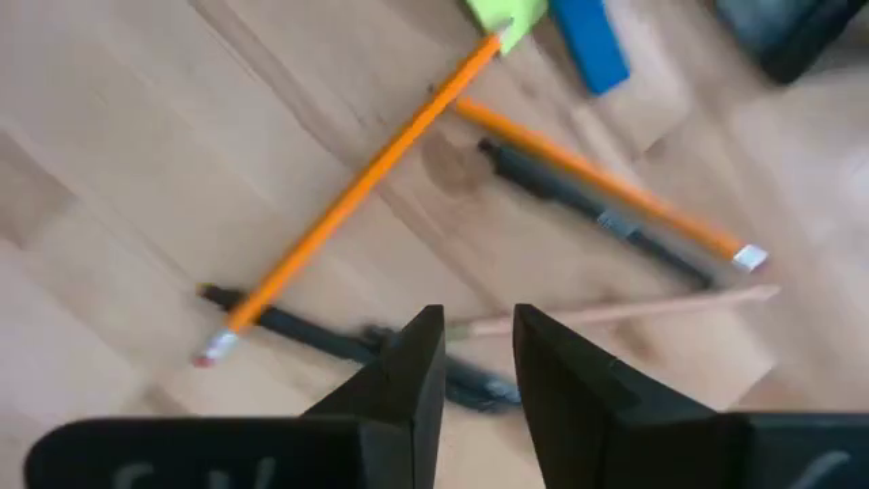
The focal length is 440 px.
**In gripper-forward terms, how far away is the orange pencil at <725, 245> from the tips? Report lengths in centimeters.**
11.4 cm.

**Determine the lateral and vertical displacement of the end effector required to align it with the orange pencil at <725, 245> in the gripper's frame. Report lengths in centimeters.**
Right by 13.3 cm, then down by 2.2 cm.

